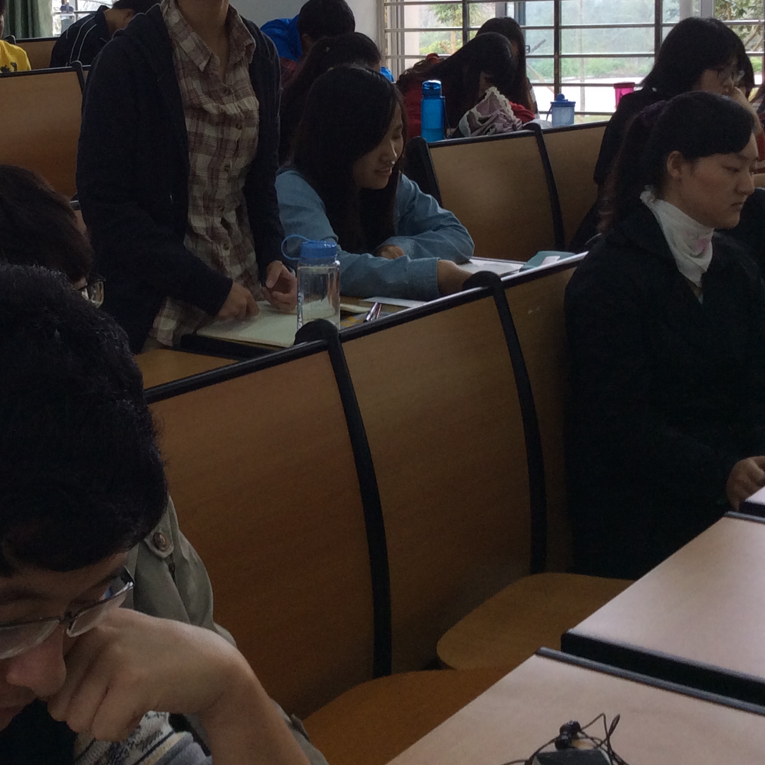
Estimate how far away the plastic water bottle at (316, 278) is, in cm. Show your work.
Opposite edges: (317, 240), (317, 320)
Actual size ≈ 12.7 cm
Size in pixels = 320 - 240 = 80 px
Focal length ≈ 1570 px
Depth = focal length × actual size / size in pixels = 1570 × 12.7 / 80 = 249.2 cm
